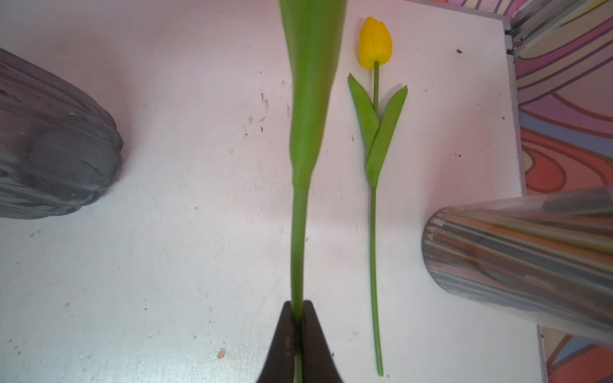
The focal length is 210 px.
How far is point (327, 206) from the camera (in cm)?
21.6
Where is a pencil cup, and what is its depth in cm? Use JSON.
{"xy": [531, 259], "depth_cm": 13.2}
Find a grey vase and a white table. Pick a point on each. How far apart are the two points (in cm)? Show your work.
Grey vase: at (49, 142), depth ≈ 14.0 cm
White table: at (166, 265), depth ≈ 19.0 cm
Gap across the image ≈ 10.2 cm
Depth gap = 19.0 - 14.0 = 5.0 cm
Straight-line distance = sqrt(gap across the image^2 + depth gap^2) = sqrt(10.2^2 + 5.0^2) = 11.4 cm
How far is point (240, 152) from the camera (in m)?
0.214
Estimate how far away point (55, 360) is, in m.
0.170
